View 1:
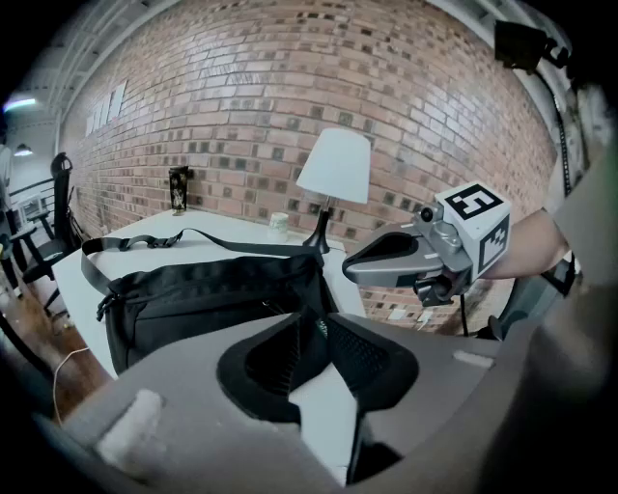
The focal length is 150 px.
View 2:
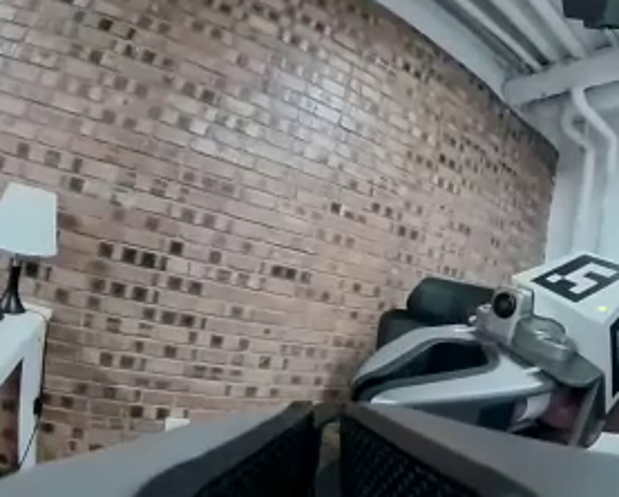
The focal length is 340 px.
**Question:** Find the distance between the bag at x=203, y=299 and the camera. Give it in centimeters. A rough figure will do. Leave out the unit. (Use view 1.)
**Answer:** 16

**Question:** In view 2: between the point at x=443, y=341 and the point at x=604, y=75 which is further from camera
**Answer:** point at x=604, y=75

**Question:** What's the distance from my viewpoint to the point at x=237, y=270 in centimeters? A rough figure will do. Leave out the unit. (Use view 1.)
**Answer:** 23

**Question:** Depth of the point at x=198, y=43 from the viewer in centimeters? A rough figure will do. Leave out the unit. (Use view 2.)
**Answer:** 107

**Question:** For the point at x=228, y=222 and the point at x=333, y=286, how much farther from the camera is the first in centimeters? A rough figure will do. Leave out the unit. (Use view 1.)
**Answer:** 19

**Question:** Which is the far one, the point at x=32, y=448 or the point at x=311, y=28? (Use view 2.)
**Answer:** point at x=311, y=28

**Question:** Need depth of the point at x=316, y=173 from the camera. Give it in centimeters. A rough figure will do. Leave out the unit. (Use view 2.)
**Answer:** 132

